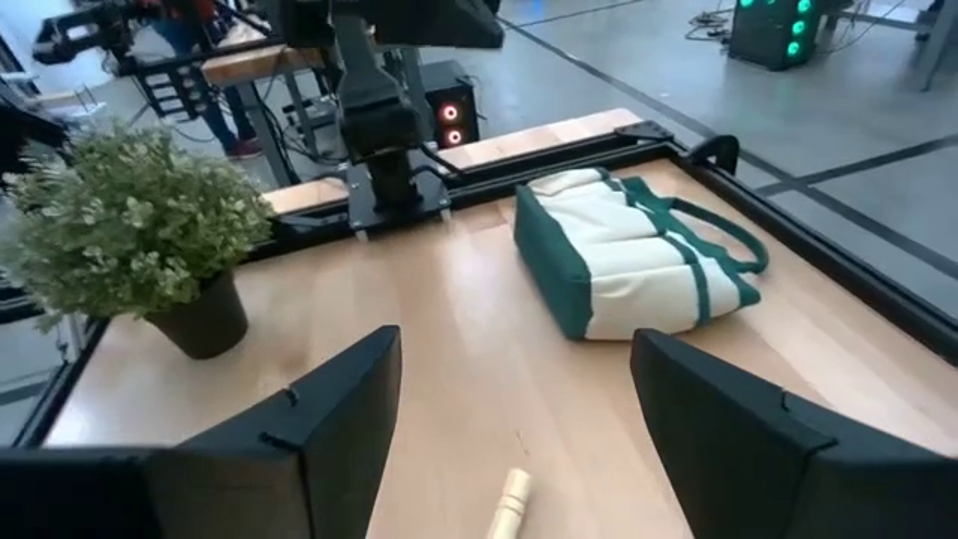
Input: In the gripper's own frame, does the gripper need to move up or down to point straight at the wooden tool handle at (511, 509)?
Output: down
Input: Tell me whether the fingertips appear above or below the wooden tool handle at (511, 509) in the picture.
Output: above
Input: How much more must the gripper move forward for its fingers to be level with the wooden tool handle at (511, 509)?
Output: 133 millimeters
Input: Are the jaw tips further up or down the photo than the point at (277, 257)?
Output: down
